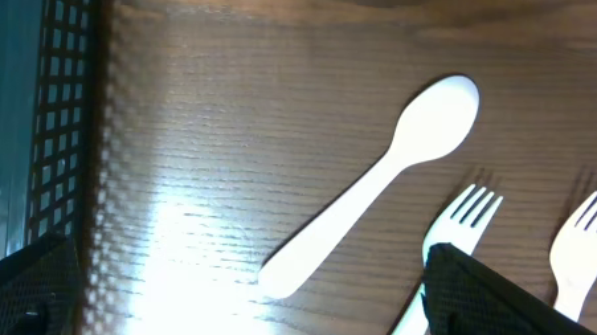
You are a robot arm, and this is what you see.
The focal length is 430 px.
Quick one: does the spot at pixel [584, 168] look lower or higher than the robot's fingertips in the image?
higher

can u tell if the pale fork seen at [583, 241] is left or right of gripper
right

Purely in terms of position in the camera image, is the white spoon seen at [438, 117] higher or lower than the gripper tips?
higher

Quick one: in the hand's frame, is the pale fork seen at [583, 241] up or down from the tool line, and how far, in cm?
down: 8.5 cm

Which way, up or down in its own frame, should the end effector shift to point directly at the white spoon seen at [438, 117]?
down

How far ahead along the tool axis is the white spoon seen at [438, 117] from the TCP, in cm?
approximately 13.6 cm

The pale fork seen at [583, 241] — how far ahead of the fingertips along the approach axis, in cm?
approximately 10.8 cm

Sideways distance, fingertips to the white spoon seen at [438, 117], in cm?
right: 10.1 cm

